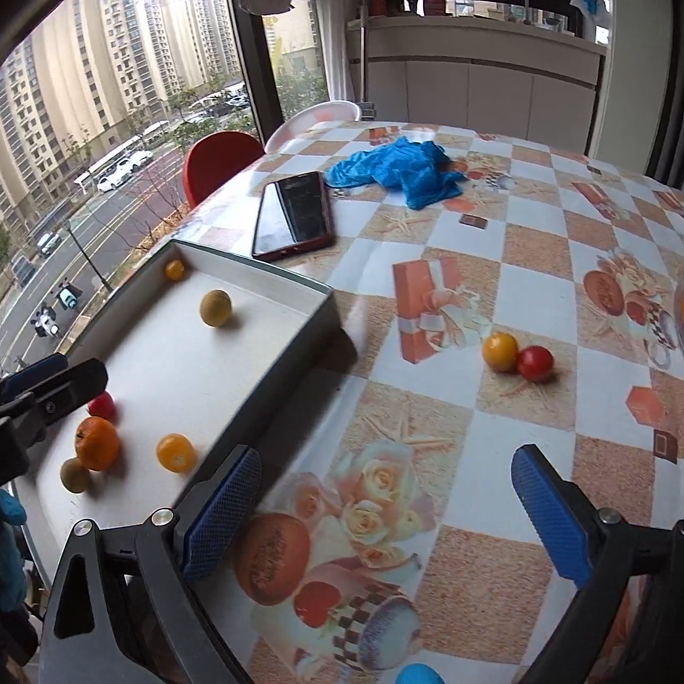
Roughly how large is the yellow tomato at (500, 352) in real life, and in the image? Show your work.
Actual size ≈ 2.2 cm
Edges: (500, 332), (500, 371)
Apparent size = 371 - 332 = 39 px
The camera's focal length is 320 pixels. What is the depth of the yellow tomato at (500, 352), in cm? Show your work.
Distance from the camera = focal length · actual size / apparent size = 320 · 2.2 / 39 = 18.1 cm
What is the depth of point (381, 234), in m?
0.270
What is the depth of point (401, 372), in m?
0.191
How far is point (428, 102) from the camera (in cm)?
114.2
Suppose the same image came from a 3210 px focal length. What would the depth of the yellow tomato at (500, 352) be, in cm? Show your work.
Distance from the camera = focal length · actual size / apparent size = 3210 · 2.2 / 39 = 181.1 cm
